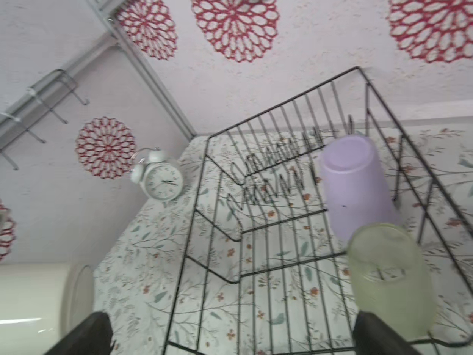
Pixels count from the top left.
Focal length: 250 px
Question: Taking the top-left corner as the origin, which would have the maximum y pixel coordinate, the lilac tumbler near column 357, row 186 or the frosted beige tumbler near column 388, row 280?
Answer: the frosted beige tumbler

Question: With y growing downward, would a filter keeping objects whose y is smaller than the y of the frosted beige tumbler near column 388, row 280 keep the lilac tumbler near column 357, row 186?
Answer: yes

